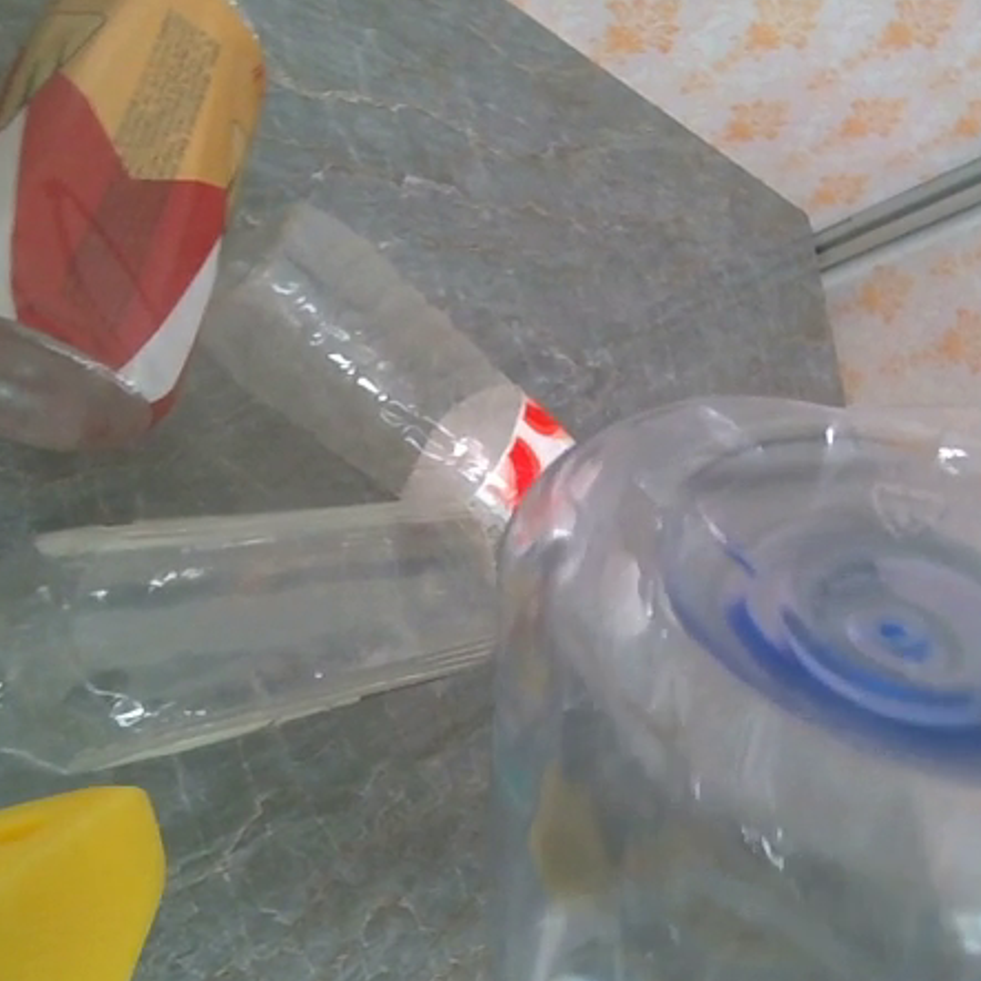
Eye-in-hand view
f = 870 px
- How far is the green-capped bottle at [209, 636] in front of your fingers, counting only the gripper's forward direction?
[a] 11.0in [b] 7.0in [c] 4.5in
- [c]
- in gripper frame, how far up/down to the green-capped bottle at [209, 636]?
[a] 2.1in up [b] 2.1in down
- [b]
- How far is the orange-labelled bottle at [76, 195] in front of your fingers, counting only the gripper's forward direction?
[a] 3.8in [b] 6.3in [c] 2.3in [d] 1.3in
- [b]
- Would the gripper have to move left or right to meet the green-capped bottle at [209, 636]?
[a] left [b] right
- [a]
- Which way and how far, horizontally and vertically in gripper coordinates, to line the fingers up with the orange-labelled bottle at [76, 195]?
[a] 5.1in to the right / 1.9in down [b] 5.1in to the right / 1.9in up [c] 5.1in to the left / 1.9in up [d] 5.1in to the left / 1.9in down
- [c]
